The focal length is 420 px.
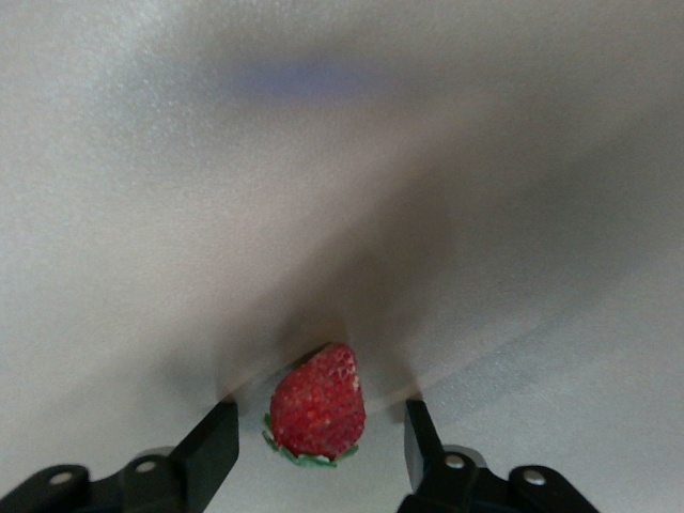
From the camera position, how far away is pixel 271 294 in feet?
0.416

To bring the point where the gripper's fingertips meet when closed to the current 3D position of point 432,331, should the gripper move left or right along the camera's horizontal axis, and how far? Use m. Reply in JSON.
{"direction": "right", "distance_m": 0.039}

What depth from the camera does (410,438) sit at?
0.457 feet

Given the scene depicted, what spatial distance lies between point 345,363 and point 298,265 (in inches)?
1.35

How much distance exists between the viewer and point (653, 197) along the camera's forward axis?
115 millimetres

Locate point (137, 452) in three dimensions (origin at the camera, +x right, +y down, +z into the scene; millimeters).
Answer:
(-79, 73, 156)

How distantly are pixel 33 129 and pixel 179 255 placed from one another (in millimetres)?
47

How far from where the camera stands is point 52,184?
11.0 cm

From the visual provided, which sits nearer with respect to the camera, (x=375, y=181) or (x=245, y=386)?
(x=375, y=181)

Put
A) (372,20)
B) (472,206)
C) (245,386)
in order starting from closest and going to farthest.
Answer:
(372,20) < (472,206) < (245,386)

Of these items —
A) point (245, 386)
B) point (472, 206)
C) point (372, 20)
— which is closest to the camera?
point (372, 20)

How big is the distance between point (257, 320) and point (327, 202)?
0.045 metres

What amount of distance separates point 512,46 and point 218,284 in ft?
0.332

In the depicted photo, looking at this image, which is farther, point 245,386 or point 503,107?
point 245,386

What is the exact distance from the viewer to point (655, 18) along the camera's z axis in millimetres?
96

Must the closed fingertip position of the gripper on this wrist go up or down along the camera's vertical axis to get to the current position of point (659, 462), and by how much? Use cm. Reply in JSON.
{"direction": "down", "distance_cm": 1.8}

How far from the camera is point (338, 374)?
12.6 centimetres

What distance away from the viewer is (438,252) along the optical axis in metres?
0.122

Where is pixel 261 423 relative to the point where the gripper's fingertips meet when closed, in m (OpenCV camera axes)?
(-0.020, -0.003, -0.013)

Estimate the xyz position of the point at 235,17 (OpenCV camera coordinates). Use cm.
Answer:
(-2.5, -5.6, 9.4)

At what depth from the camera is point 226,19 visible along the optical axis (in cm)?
9.4

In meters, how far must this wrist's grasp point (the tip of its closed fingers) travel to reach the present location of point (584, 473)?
0.111

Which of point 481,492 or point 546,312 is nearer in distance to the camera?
point 481,492

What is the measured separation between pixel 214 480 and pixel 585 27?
165mm

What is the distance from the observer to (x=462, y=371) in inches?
5.59

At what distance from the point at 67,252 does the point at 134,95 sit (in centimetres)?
5.1

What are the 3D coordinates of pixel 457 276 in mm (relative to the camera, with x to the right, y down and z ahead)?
(34, 5, 126)
